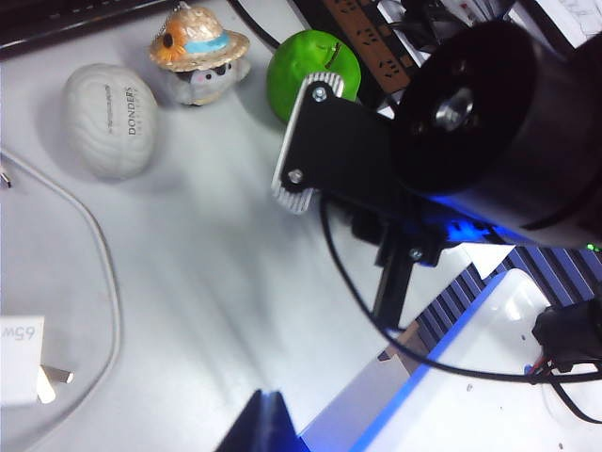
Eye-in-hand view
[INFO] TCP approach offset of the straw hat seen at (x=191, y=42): 26.5 centimetres
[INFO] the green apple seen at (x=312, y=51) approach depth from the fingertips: 31.2 centimetres
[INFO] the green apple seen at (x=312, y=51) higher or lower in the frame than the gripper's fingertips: higher
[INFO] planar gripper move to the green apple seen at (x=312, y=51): 0.9 centimetres to the right; 3.5 centimetres up
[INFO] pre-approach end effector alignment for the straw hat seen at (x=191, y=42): 7.7 centimetres to the left; 4.6 centimetres up
